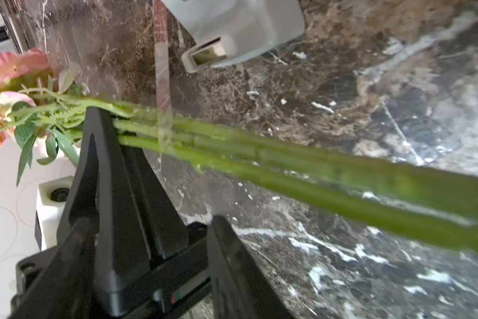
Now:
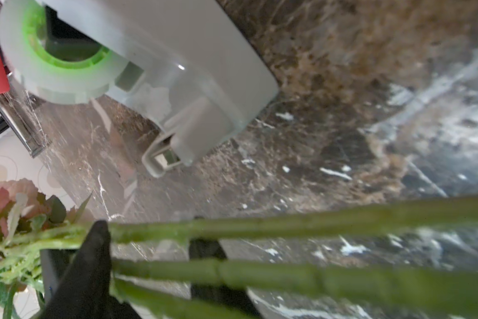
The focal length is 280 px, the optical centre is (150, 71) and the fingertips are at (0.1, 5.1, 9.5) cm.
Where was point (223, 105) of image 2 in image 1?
[264, 25]
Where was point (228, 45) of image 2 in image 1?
out of view
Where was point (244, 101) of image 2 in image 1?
[280, 27]
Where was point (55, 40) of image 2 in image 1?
out of view
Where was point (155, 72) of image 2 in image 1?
out of view
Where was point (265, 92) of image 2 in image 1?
[295, 28]
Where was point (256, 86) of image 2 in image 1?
[291, 20]
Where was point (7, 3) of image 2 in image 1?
out of view
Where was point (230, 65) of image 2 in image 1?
out of view
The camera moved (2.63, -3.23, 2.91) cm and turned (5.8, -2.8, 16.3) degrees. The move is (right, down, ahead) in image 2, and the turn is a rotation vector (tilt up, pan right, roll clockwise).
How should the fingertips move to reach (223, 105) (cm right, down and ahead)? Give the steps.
In image 1: (264, 25)
Lens distortion: small, but non-square pixels can throw off triangulation
Estimated depth ≈ 9.6 cm
Right of the camera = (x - centre x) · depth / focal length = (223 - 150) · 9.6 / 280 = 2.5 cm
Down from the camera = (y - centre y) · depth / focal length = (105 - 71) · 9.6 / 280 = 1.2 cm
Offset = (right, down, depth) - fingertips = (2.5, 1.2, 9.6) - (0.1, 5.1, 9.5) = (2.4, -3.9, 0.1) cm
Between the fingers? no
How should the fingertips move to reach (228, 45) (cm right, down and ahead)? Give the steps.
In image 1: out of view, so can't triangulate
Estimated depth ≈ 10.1 cm
Right of the camera = (x - centre x) · depth / focal length = (228 - 150) · 10.1 / 280 = 2.8 cm
Down from the camera = (y - centre y) · depth / focal length = (45 - 71) · 10.1 / 280 = -0.9 cm
Offset = (right, down, depth) - fingertips = (2.8, -0.9, 10.1) - (0.1, 5.1, 9.5) = (2.7, -6.0, 0.6) cm
Between the fingers? no
